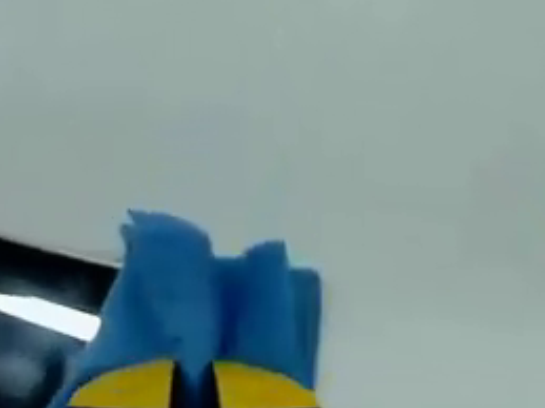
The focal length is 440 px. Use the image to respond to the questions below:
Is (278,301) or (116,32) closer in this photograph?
(278,301)

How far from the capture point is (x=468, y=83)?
0.191 meters

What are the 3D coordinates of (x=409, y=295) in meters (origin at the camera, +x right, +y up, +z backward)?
(0.047, -0.031, -0.144)

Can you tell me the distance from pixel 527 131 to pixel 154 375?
0.177 meters

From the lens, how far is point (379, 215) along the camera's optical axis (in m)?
0.160

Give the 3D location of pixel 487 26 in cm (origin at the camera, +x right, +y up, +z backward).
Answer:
(12.3, 9.1, -21.1)

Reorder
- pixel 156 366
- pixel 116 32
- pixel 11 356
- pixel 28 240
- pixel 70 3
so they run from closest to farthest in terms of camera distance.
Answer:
pixel 156 366
pixel 11 356
pixel 28 240
pixel 116 32
pixel 70 3

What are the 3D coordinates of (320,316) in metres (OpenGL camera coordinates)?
(0.017, -0.037, -0.143)

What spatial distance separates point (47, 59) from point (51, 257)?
0.135 m

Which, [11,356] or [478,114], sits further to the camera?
[478,114]

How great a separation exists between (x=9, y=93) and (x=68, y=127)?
5.8 cm

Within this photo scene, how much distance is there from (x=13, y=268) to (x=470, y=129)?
196 millimetres

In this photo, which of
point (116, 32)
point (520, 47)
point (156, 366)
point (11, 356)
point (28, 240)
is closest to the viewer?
point (156, 366)

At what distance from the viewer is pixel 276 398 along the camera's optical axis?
9.4 centimetres

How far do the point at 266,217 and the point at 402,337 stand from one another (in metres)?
0.065

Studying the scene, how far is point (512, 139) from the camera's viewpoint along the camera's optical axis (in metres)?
0.173

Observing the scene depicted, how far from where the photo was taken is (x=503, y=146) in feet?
0.563

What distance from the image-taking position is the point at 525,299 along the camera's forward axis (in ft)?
0.456

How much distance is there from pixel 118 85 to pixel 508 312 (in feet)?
0.652

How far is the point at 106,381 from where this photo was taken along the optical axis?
0.091 metres

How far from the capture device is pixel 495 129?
0.176 meters

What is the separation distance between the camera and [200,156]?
17.9cm

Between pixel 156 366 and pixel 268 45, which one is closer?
pixel 156 366
